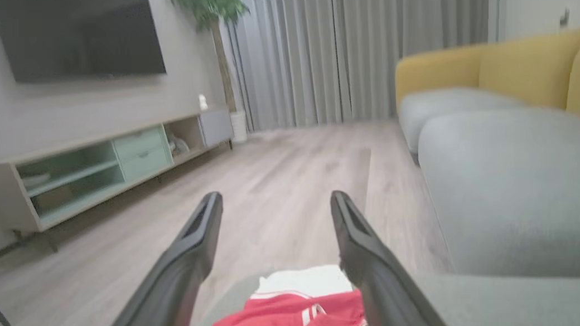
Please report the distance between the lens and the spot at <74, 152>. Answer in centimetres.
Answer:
167.0 cm
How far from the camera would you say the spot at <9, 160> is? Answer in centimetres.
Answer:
119.6 cm
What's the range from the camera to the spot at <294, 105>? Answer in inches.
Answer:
147.2 in
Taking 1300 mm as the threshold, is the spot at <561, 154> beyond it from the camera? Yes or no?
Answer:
no
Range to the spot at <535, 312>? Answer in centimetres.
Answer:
27.1 cm
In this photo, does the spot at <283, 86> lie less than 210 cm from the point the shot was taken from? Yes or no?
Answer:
no
